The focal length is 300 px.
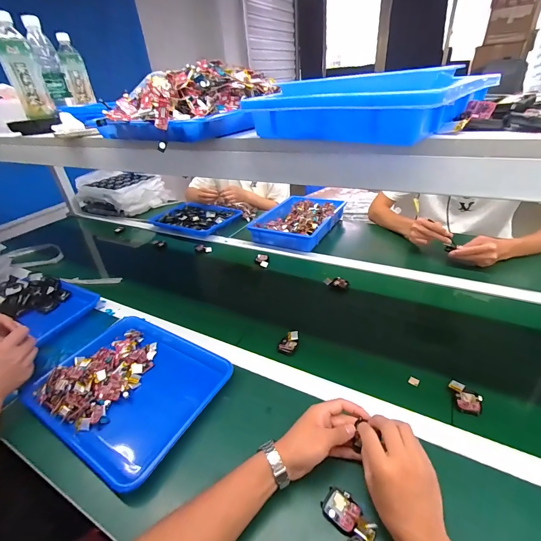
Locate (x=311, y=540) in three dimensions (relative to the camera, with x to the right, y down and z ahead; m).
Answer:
(0.049, 0.325, 0.360)

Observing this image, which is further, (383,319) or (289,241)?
(289,241)

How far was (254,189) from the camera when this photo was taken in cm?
131.2

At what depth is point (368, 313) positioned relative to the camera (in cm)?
81.1

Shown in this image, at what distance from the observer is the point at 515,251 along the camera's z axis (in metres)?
0.79

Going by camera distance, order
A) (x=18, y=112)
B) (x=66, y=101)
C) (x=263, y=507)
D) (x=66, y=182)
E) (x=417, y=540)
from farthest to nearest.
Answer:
(x=66, y=182)
(x=18, y=112)
(x=66, y=101)
(x=263, y=507)
(x=417, y=540)

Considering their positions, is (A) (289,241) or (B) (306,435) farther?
(A) (289,241)

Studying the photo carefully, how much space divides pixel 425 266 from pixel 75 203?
146.4cm

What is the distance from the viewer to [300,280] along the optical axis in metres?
0.81

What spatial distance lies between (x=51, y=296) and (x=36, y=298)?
33 millimetres

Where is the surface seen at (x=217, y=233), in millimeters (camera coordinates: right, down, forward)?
(-192, -135, 1097)

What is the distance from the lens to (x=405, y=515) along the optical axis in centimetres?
31.3

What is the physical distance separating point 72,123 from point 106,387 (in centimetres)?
51.4

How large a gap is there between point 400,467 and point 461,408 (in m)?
0.22

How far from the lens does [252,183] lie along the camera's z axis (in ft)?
4.28

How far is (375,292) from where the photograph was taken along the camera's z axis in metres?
0.84

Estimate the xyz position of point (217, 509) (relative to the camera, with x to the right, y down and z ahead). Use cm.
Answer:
(-6.3, 28.5, 35.7)

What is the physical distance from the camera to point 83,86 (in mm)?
852

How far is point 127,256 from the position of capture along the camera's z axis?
1.66m

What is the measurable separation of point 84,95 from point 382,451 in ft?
3.58

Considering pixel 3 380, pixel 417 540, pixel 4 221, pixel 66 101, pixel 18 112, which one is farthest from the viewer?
pixel 4 221

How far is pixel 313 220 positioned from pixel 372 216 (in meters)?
0.25

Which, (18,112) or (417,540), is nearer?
(417,540)
